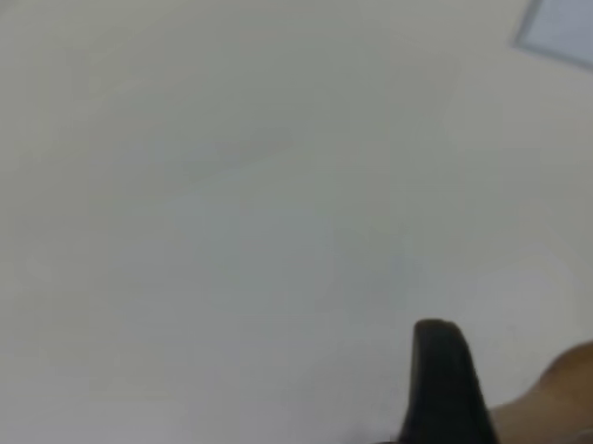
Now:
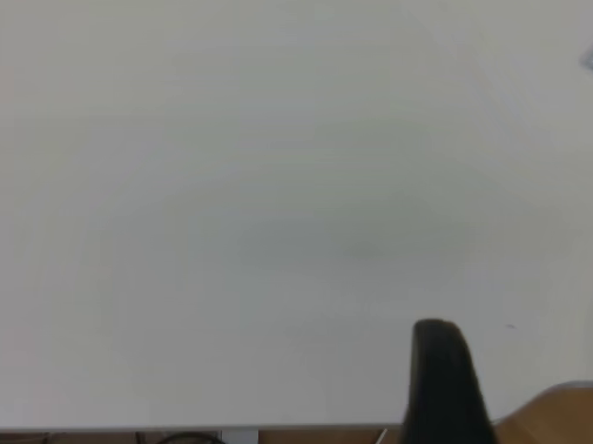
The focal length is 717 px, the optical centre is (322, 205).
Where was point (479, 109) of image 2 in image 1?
[431, 119]
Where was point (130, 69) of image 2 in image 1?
[111, 175]
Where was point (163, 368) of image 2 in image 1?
[235, 438]
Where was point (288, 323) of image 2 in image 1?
[325, 369]
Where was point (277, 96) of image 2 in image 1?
[249, 161]
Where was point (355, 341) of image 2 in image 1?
[385, 367]
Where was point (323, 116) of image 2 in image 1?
[296, 168]
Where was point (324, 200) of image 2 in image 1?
[321, 247]
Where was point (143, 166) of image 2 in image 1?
[155, 264]
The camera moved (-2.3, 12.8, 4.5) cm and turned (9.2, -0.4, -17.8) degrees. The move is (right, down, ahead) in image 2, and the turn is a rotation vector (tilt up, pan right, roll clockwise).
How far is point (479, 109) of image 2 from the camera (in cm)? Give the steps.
Same point in image 1: (431, 119)
Lens distortion: small
Corrected for the turn = (431, 119) rotated by (-9.2, 0.4, 17.8) degrees = (439, 271)
Parallax in y = 271 - 109 = 162 px
Pixels from centre = 271 - 205 = 66 px
Depth = (focal length · move down - pixels from centre · move ahead) / parallax = (717 · 12.8 - 66 · 4.5) / 162 = (9177.6 - 297) / 162 = 8880.6 / 162 = 54.8 cm
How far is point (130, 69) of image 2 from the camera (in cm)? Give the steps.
Same point in image 1: (111, 175)
Lens distortion: small
Corrected for the turn = (111, 175) rotated by (-9.2, 0.4, 17.8) degrees = (118, 226)
Parallax in y = 226 - 69 = 157 px
Pixels from centre = 226 - 205 = 21 px
Depth = (focal length · move down - pixels from centre · move ahead) / parallax = (717 · 12.8 - 21 · 4.5) / 157 = (9177.6 - 94.5) / 157 = 9083.1 / 157 = 57.9 cm
